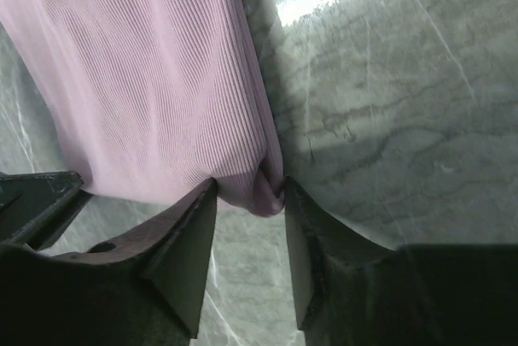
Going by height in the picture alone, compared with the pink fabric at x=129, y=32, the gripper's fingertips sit lower.
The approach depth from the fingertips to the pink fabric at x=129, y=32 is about 0.06 metres.
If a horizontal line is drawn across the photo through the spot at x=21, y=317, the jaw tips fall above it.
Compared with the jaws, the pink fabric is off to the left.
